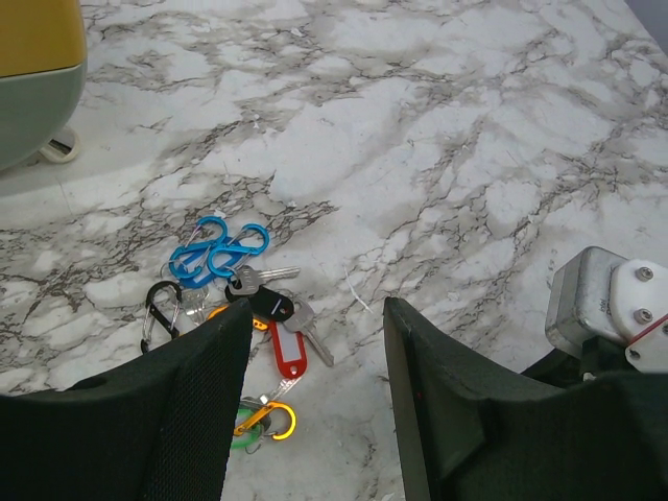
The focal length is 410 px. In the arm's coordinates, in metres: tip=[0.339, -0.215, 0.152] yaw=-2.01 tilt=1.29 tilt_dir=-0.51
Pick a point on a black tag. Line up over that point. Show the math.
Black tag: pixel (269, 305)
Going straight down, the gripper lands at: (269, 364)
Error right in the picture ≈ -0.003 m
Error up in the picture ≈ 0.037 m
Picture right, in the arm's axes = (cos(yaw), sin(yaw)) = (cos(-2.01), sin(-2.01)) = (-0.425, -0.905)
Picture up, in the arm's axes = (-sin(yaw), cos(yaw)) = (0.905, -0.425)
Move = error right × picture right + error up × picture up = -0.003 × (-0.425, -0.905) + 0.037 × (0.905, -0.425) = (0.035, -0.013) m
Target = tip + move = (0.339, -0.215) + (0.035, -0.013) = (0.374, -0.228) m
Length of the move = √(0.035² + (-0.013)²) = 0.037 m
Lined up already (within 0.02 m)? 0.037 ≥ 0.02, so no
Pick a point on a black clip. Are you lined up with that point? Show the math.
Black clip: pixel (151, 310)
Going straight down, the gripper lands at: (269, 364)
Error right in the picture ≈ -0.077 m
Error up in the picture ≈ 0.030 m
Picture right, in the arm's axes = (cos(yaw), sin(yaw)) = (cos(-2.01), sin(-2.01)) = (-0.425, -0.905)
Picture up, in the arm's axes = (-sin(yaw), cos(yaw)) = (0.905, -0.425)
Move = error right × picture right + error up × picture up = -0.077 × (-0.425, -0.905) + 0.030 × (0.905, -0.425) = (0.060, 0.057) m
Target = tip + move = (0.339, -0.215) + (0.060, 0.057) = (0.399, -0.158) m
Length of the move = √(0.060² + 0.057²) = 0.083 m
Lined up (within 0.02 m)? 0.083 ≥ 0.02, so no
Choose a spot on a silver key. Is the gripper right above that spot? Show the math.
Silver key: pixel (300, 323)
Going straight down, the gripper lands at: (269, 364)
Error right in the picture ≈ 0.019 m
Error up in the picture ≈ 0.029 m
Picture right, in the arm's axes = (cos(yaw), sin(yaw)) = (cos(-2.01), sin(-2.01)) = (-0.425, -0.905)
Picture up, in the arm's axes = (-sin(yaw), cos(yaw)) = (0.905, -0.425)
Move = error right × picture right + error up × picture up = 0.019 × (-0.425, -0.905) + 0.029 × (0.905, -0.425) = (0.018, -0.030) m
Target = tip + move = (0.339, -0.215) + (0.018, -0.030) = (0.357, -0.245) m
Length of the move = √(0.018² + (-0.030)²) = 0.035 m
Lined up (within 0.02 m)? 0.035 ≥ 0.02, so no
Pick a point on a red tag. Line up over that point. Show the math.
Red tag: pixel (288, 343)
Going straight down, the gripper lands at: (269, 364)
Error right in the picture ≈ 0.012 m
Error up in the picture ≈ 0.013 m
Picture right, in the arm's axes = (cos(yaw), sin(yaw)) = (cos(-2.01), sin(-2.01)) = (-0.425, -0.905)
Picture up, in the arm's axes = (-sin(yaw), cos(yaw)) = (0.905, -0.425)
Move = error right × picture right + error up × picture up = 0.012 × (-0.425, -0.905) + 0.013 × (0.905, -0.425) = (0.007, -0.016) m
Target = tip + move = (0.339, -0.215) + (0.007, -0.016) = (0.346, -0.231) m
Length of the move = √(0.007² + (-0.016)²) = 0.017 m
Lined up already (within 0.02 m)? 0.017 < 0.02, so yes
